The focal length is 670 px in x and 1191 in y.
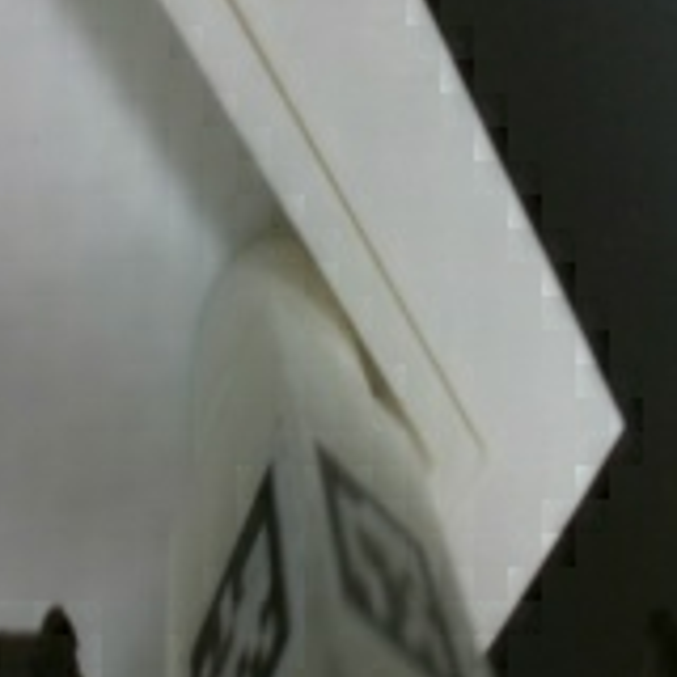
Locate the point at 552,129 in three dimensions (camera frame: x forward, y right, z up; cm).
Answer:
(14.4, 4.5, 2.5)

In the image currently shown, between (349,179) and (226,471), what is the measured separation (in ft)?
0.110

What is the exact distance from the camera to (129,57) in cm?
12.1

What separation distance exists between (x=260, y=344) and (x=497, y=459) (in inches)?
1.88

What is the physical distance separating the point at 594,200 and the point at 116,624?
0.388 ft

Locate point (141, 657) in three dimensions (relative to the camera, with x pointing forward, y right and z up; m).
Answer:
(0.150, -0.044, -0.041)

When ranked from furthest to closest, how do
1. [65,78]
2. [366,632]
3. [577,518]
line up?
[577,518], [65,78], [366,632]

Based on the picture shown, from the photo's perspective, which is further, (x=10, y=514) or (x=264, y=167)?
(x=10, y=514)

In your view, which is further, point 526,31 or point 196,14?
point 526,31

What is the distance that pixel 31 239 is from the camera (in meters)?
0.124

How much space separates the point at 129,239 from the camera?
12.8cm

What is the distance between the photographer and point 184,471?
0.465 feet

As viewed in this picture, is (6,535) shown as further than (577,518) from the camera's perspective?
No

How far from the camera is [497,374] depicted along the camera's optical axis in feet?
0.401

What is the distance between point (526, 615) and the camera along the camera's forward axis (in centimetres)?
17.4

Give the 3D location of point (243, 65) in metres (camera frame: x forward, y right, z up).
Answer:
(0.100, -0.014, 0.023)

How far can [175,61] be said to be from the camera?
4.82 inches

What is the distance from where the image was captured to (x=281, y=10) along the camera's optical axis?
0.099 meters

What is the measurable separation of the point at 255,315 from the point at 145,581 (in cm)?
5.3

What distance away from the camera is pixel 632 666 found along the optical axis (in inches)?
7.35

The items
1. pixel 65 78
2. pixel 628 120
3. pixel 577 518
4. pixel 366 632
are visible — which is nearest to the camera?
pixel 366 632

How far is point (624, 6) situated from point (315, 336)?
0.080m
